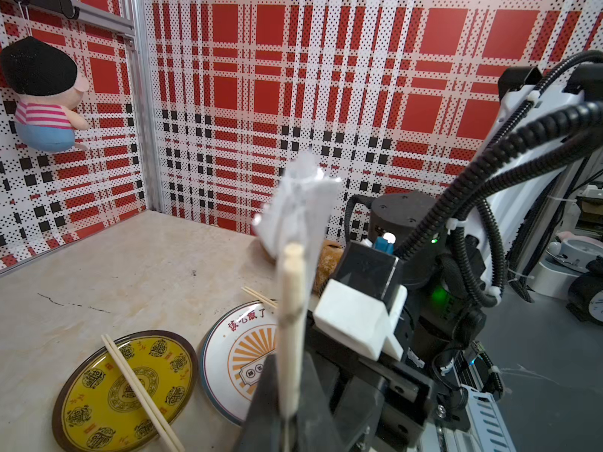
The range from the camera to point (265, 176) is 27.8in.
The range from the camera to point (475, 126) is 22.1in.
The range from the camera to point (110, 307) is 16.2in.
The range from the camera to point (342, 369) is 6.9in.
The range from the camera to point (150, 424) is 10.9in.
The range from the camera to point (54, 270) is 18.5in.
